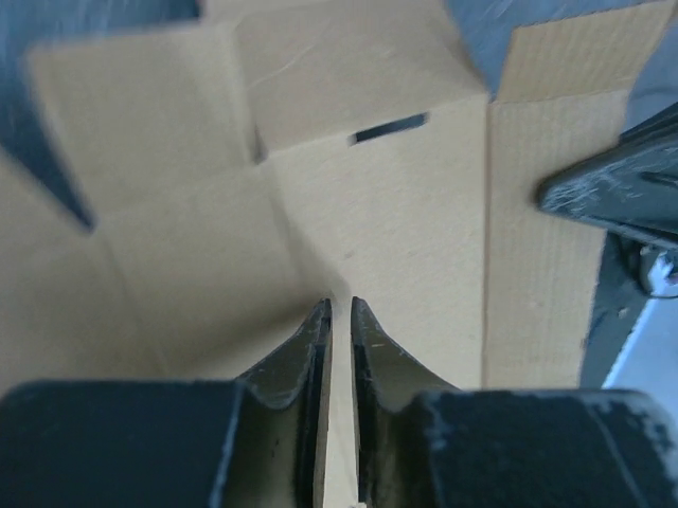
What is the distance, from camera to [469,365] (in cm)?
21.6

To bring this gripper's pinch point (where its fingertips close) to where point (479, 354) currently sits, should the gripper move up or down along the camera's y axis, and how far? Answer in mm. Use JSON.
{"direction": "down", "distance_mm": 32}

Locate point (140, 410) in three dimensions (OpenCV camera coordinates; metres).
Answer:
(-0.016, 0.012, 0.032)

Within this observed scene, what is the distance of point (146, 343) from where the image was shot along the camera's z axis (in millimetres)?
136

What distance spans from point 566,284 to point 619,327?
20.7 centimetres

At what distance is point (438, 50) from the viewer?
15.2 cm

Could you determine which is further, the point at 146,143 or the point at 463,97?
the point at 463,97

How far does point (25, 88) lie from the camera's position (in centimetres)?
12.4

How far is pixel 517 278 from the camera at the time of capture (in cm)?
19.3

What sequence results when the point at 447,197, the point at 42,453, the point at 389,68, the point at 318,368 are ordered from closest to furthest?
the point at 42,453
the point at 318,368
the point at 389,68
the point at 447,197

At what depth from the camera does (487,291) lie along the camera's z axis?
0.650 feet

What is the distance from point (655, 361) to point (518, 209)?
345 millimetres

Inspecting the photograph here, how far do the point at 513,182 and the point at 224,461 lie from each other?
16.6cm

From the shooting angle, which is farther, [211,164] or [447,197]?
[447,197]

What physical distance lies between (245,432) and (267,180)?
103 millimetres

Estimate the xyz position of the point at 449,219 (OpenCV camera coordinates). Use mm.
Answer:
(43, -15, 170)

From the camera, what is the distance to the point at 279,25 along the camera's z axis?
138 millimetres

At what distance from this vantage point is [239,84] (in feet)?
0.41

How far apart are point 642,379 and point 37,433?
481 millimetres

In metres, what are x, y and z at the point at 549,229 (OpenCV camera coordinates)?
(0.088, -0.011, 0.179)

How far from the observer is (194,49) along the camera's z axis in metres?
0.12

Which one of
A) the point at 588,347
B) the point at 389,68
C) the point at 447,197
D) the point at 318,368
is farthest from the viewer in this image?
the point at 588,347

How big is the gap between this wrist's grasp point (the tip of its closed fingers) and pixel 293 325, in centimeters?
2.0

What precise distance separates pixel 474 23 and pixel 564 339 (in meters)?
0.17

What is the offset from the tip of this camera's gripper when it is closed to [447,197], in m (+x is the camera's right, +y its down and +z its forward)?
(0.043, -0.042, 0.016)

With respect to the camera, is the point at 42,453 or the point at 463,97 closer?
the point at 42,453

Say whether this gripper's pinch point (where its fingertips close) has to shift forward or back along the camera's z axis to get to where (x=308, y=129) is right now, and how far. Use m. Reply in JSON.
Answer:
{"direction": "back", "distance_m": 0.019}
